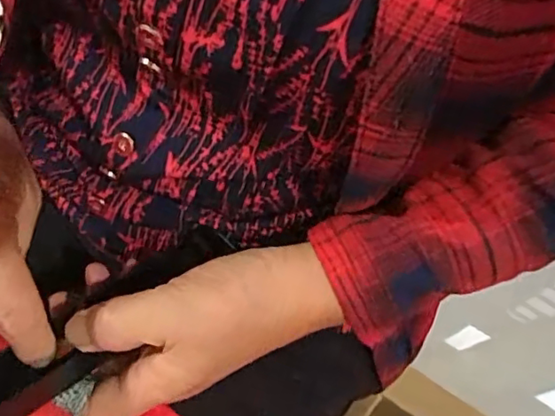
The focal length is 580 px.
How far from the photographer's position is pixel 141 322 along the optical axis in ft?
0.808

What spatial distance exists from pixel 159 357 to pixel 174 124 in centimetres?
11.1

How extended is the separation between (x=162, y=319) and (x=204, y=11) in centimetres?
12.7

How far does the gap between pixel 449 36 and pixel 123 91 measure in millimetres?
169

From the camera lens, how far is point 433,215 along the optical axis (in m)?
0.277

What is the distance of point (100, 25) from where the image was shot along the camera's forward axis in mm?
249

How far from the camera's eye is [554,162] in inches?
10.97

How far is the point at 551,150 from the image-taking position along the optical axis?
28.4cm

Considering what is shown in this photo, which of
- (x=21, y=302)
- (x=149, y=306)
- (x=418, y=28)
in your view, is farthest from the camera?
(x=149, y=306)

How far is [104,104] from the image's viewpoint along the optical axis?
290 mm

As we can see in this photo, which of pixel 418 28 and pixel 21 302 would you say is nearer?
pixel 418 28

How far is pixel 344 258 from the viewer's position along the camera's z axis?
27.2 centimetres

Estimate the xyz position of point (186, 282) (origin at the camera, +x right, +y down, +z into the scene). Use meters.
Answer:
(-0.042, 0.033, 0.255)

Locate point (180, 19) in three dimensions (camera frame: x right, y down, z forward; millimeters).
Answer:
(-37, -70, 215)

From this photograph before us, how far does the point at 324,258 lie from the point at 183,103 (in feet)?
0.320

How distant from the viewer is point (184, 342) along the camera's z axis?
0.810 ft

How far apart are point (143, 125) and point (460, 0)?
6.55 inches

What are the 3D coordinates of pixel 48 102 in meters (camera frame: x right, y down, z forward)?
(-0.130, -0.060, 0.315)

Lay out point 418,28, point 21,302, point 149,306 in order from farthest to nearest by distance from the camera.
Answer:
point 149,306 > point 21,302 > point 418,28

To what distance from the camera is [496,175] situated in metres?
0.278

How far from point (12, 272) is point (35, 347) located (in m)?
0.042

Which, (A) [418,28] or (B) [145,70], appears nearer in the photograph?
(A) [418,28]
